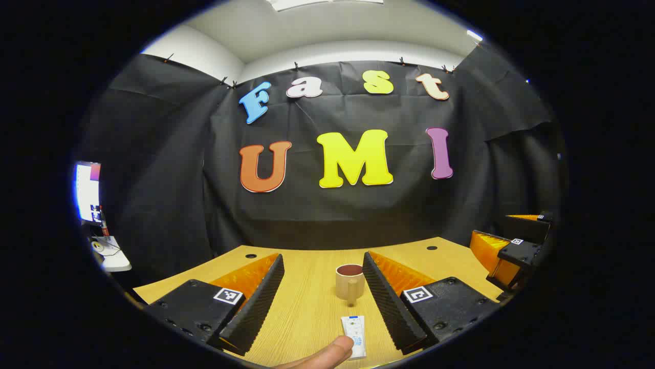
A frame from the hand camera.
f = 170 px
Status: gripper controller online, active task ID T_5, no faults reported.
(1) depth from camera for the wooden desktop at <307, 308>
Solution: Looks like 28.8 cm.
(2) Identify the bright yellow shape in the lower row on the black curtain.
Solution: The letter M
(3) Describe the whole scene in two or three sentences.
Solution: A fisheye view looks over a light wooden table with a beige cup, a small white item and a fingertip between two black-and-orange gripper jaws. Behind the table hangs a black curtain with large colorful letters on it. Part of a bright screen is visible at the left edge.
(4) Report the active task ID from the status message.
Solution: T_5
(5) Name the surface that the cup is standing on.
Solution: A wooden table
